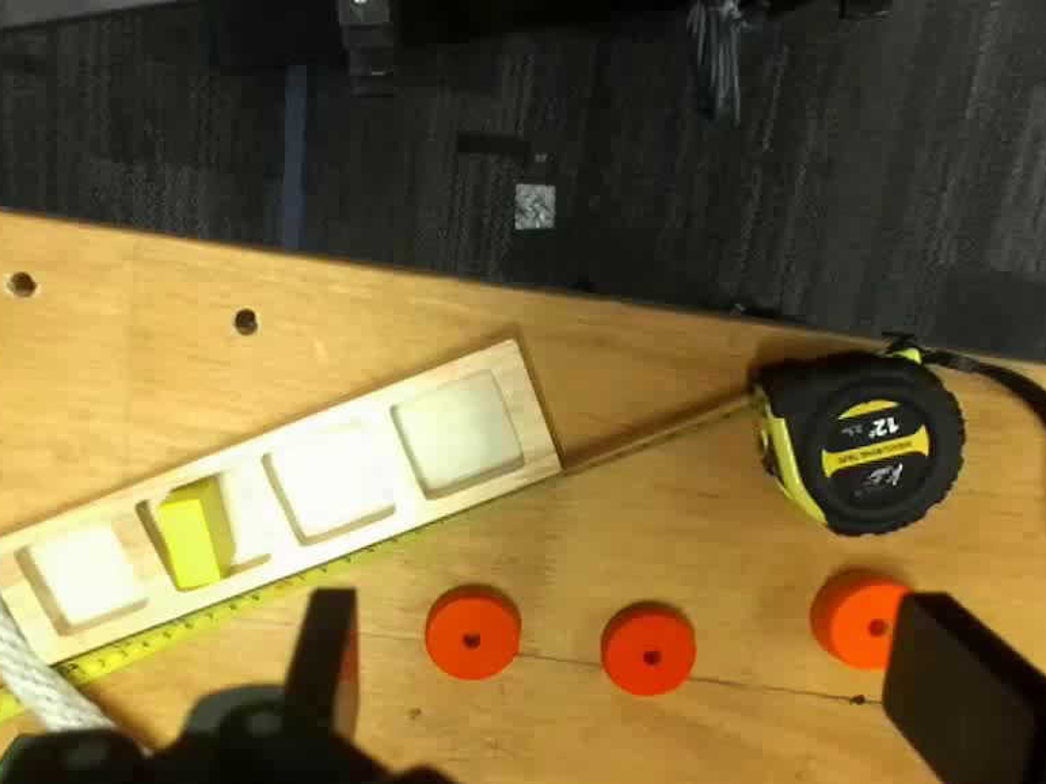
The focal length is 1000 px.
In which direction, leftward or rightward from the camera, would a sideways sweep of the tape measure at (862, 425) bring it into contact with the yellow block at (193, 510)?
leftward

Coming at the yellow block at (193, 510) from the side opposite the tape measure: is that the left or right in the camera image?
left

A snug case is made for the yellow block at (193, 510) and another for the tape measure. Which case should the gripper reach for to store the yellow block at (193, 510), the bigger box or the smaller box?
the smaller box

Would the tape measure slide through a gap that the yellow block at (193, 510) only barely fits through?
no

